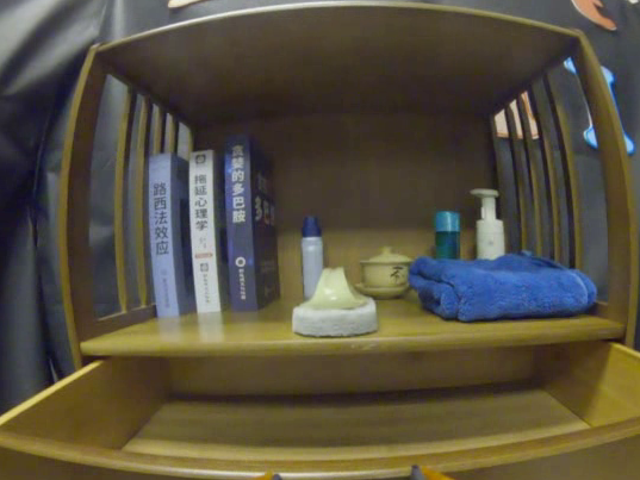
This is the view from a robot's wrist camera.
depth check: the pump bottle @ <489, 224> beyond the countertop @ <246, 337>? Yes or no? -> yes
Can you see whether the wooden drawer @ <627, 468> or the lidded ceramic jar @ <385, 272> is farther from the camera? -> the lidded ceramic jar
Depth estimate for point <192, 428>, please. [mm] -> roughly 366 mm
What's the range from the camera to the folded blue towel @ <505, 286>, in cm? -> roughly 34.4 cm
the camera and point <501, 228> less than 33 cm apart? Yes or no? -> no
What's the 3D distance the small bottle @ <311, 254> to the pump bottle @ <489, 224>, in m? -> roughly 0.279 m
